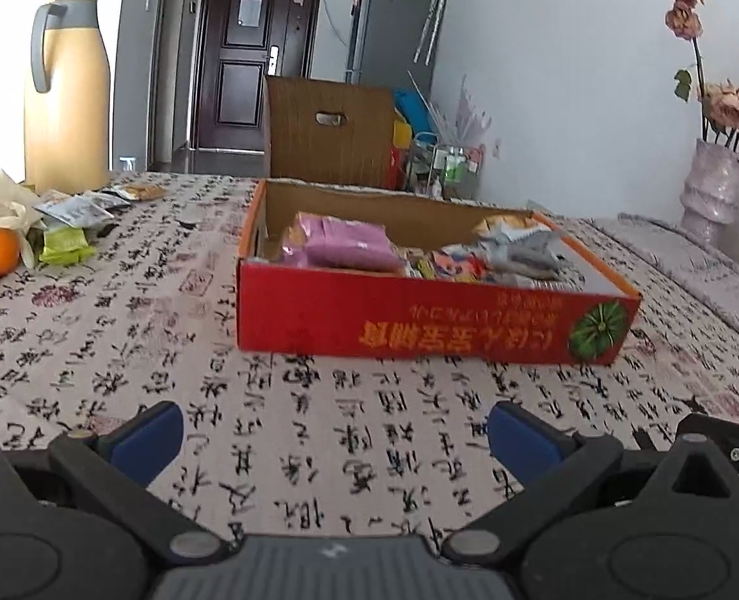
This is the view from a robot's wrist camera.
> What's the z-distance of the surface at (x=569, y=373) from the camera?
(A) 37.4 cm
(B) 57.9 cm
(A) 37.4 cm
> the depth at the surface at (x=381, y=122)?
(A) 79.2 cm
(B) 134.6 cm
(B) 134.6 cm
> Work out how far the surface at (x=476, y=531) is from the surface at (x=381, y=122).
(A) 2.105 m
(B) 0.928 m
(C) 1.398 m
(C) 1.398 m
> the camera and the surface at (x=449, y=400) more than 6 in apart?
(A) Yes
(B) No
(A) Yes
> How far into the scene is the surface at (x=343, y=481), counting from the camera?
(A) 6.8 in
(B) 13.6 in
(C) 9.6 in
(C) 9.6 in
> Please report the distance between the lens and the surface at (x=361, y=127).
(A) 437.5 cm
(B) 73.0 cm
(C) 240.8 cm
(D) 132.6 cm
(D) 132.6 cm
